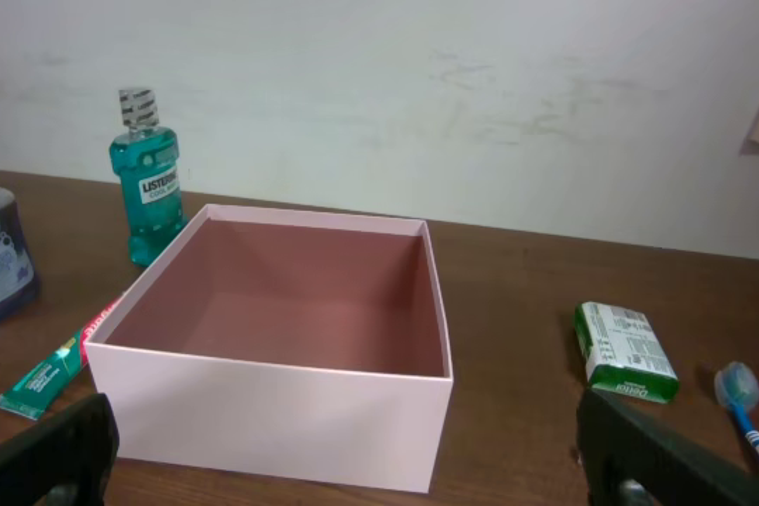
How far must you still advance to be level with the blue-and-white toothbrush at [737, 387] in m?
Roughly 0.189 m.
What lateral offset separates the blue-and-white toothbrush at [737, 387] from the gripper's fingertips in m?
0.293 m to the right.
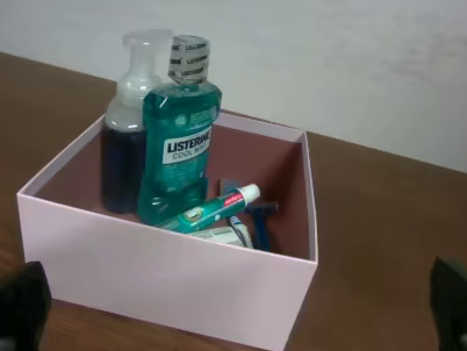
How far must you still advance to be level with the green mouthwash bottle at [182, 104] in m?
Roughly 0.220 m.
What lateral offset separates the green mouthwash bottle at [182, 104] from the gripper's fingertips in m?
0.040 m to the left.
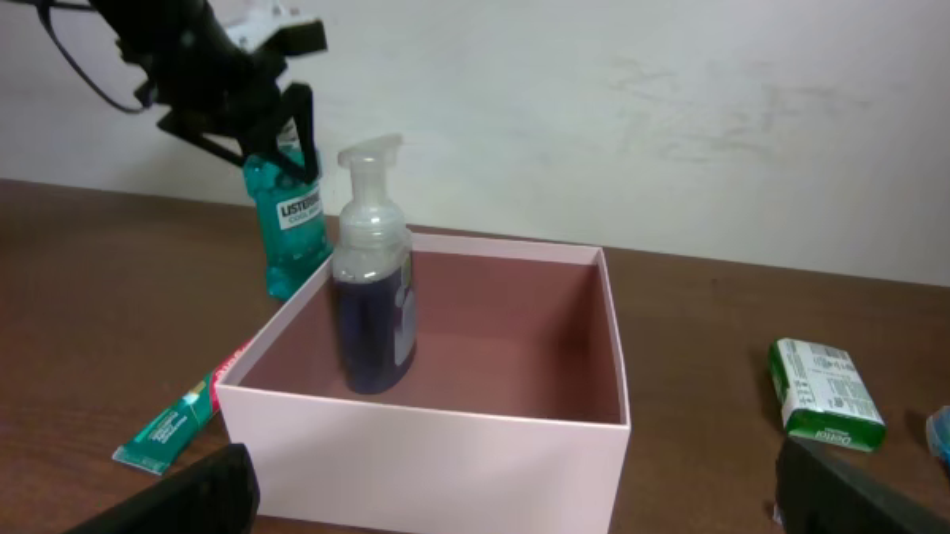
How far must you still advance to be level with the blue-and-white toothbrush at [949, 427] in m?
Roughly 0.197 m.
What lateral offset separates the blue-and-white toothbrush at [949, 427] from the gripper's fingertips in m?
0.293 m to the right.
